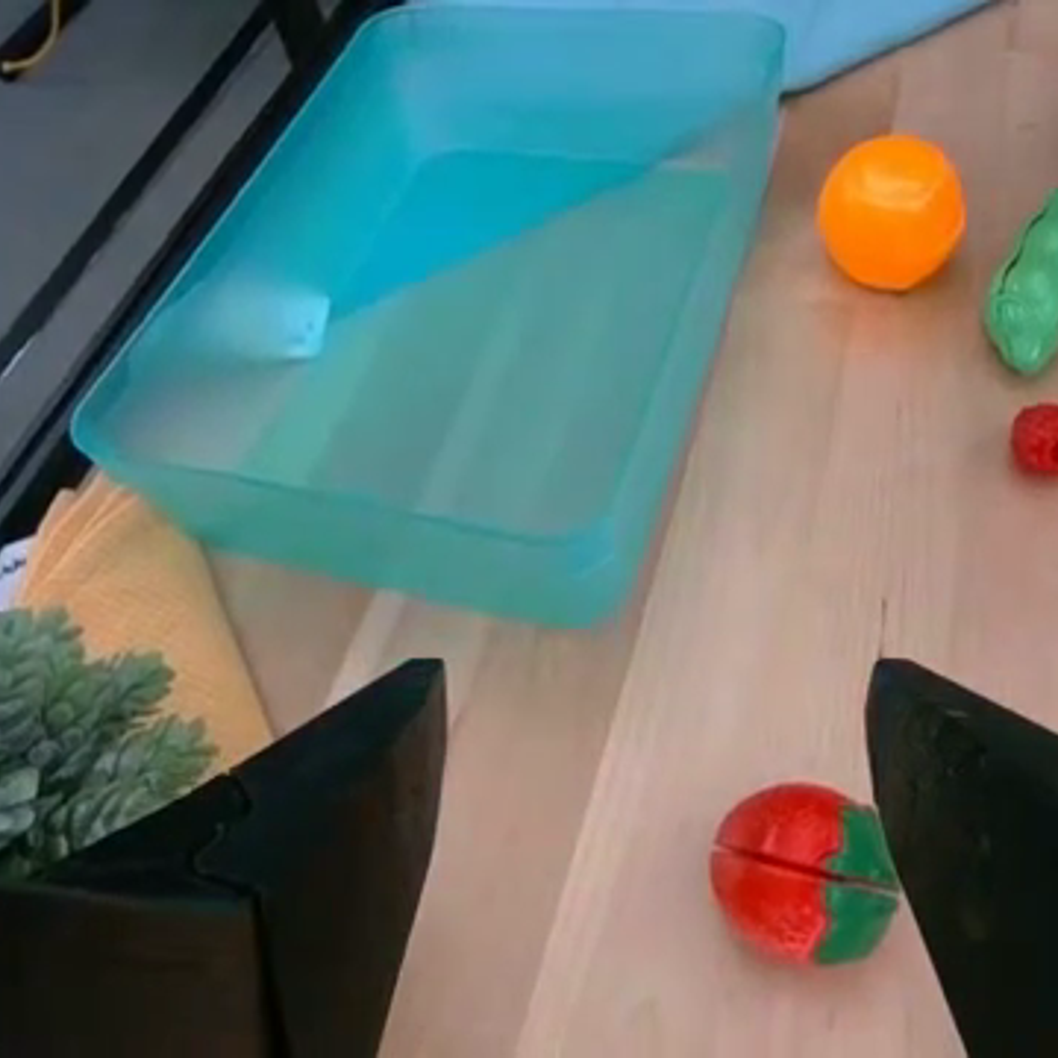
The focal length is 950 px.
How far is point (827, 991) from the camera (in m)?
0.244
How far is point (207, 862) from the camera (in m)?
0.062
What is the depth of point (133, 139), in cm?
209.9
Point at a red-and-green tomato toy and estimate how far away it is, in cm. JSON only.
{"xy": [806, 883], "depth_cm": 22.5}
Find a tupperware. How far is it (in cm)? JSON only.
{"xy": [395, 398], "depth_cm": 38.2}
